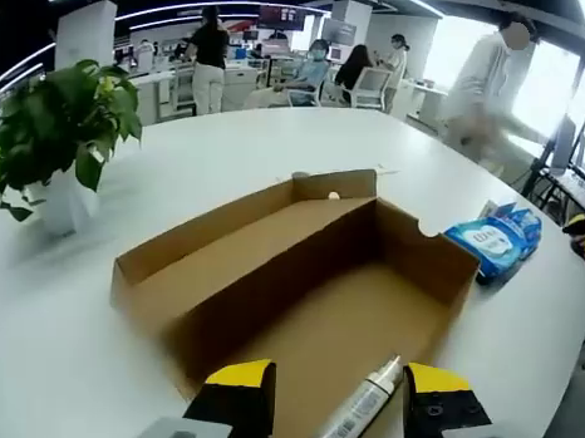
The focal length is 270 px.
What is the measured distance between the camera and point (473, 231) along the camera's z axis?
0.360m

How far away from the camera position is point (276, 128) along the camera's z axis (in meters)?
0.783

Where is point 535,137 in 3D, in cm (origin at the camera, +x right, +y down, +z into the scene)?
(344.0, -134.4, 250.9)

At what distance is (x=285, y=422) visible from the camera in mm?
181

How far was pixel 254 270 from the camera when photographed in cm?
21.6

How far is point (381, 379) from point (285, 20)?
3357 mm

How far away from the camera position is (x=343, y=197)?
363mm

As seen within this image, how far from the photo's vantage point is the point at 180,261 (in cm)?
30.5

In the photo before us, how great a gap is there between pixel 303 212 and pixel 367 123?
2.441 feet

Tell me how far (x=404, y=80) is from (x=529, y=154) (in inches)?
100.62

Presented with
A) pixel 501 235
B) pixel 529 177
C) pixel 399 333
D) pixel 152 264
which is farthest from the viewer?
pixel 529 177

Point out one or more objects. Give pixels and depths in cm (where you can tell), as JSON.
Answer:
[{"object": "silver bottle", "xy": [359, 408], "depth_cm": 16.9}, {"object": "open cardboard shoe box", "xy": [301, 280], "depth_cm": 28.0}, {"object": "potted plant", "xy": [52, 136]}, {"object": "round white table", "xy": [77, 330]}]

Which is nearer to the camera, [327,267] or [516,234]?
[327,267]

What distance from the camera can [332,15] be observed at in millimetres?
4380

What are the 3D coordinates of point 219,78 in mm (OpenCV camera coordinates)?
(-780, -1393, 2306)

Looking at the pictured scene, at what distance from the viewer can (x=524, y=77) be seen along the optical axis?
2.469 m

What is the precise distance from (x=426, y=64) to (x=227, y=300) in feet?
17.673

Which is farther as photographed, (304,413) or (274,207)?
(274,207)
